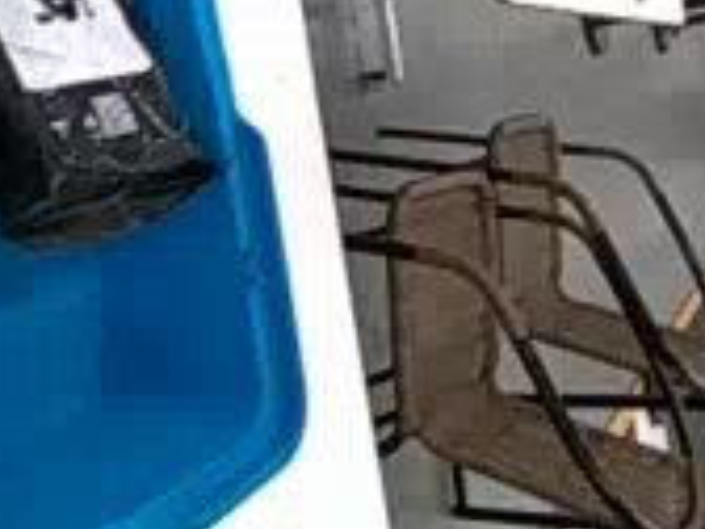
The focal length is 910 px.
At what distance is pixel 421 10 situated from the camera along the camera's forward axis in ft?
8.687

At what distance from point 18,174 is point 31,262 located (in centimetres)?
7.1

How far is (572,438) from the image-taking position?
121.9cm

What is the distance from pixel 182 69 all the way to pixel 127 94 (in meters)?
0.039

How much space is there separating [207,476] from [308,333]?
206 millimetres

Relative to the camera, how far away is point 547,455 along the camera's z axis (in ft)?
4.833

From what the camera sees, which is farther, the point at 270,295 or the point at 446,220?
the point at 446,220

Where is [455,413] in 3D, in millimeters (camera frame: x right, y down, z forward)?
(155, 237, 1517)

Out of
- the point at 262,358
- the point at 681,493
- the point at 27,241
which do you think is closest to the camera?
the point at 27,241

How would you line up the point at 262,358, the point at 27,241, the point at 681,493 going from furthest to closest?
the point at 681,493
the point at 262,358
the point at 27,241

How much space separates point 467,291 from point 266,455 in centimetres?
131.5

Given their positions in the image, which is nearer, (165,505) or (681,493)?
(165,505)

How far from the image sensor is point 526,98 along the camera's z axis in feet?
11.298

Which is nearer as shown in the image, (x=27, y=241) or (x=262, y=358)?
(x=27, y=241)

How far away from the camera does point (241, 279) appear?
32.5 cm

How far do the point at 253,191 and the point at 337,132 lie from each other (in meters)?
1.847

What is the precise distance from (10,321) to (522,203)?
5.139ft

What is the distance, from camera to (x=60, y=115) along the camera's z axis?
0.838ft

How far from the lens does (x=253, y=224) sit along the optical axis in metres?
0.326

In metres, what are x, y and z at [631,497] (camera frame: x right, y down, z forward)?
(0.397, 0.339, 1.433)

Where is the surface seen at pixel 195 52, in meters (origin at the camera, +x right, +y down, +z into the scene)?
(-0.056, -0.075, 0.313)

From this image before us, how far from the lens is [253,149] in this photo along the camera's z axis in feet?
1.071

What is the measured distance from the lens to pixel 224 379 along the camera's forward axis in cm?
33.3
